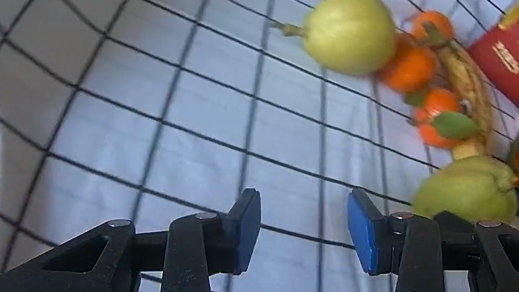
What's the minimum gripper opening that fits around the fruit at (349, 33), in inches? 2.4 inches
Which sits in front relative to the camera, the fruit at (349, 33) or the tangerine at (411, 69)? the fruit
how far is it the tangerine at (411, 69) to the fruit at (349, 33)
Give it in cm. 6.8 centimeters
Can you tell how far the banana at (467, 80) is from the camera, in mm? 329 millimeters
